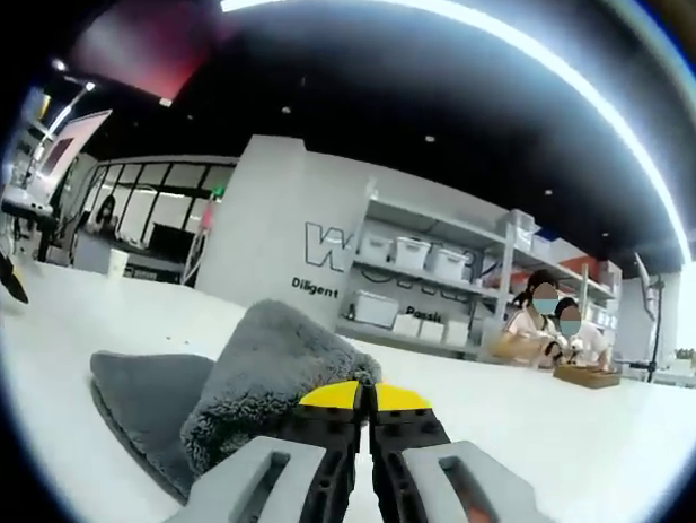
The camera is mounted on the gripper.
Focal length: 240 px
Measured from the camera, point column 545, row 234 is 2800 millimeters away.
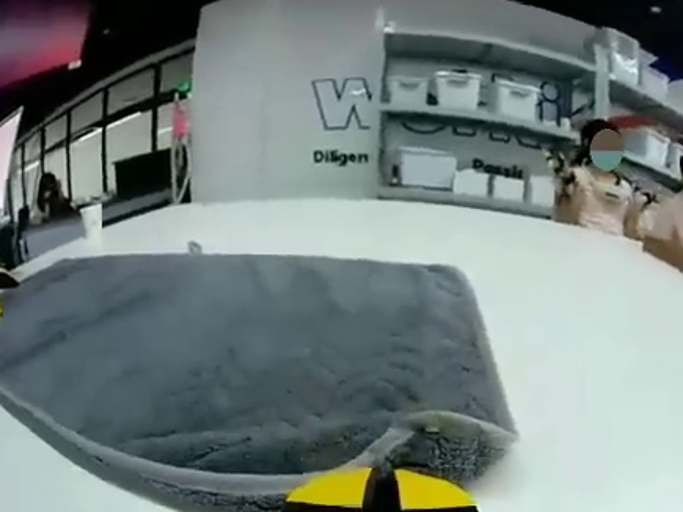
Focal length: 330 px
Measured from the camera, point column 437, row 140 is 2521 millimeters away.
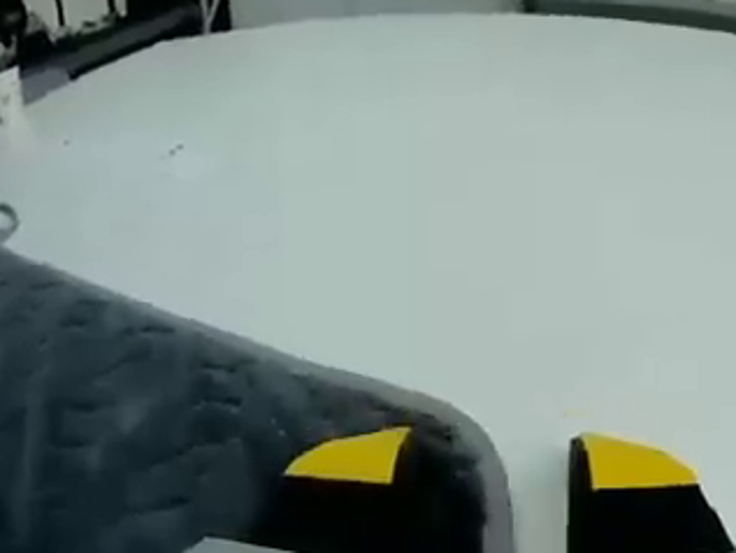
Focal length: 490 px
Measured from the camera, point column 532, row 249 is 194 millimeters away.
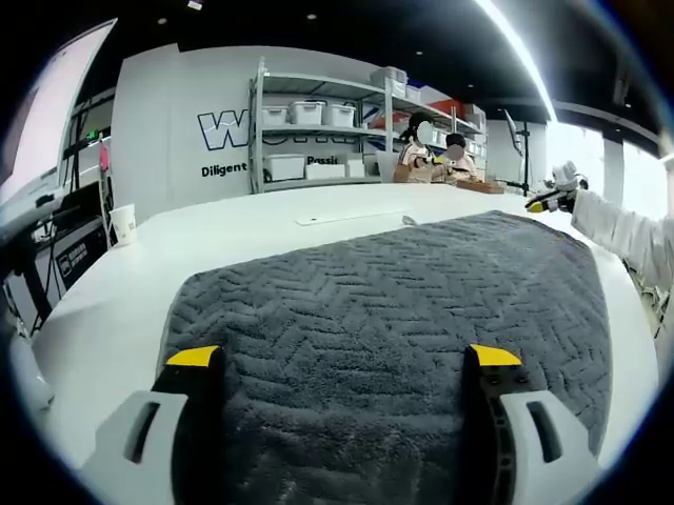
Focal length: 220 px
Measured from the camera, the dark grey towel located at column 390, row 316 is 150 millimeters away.
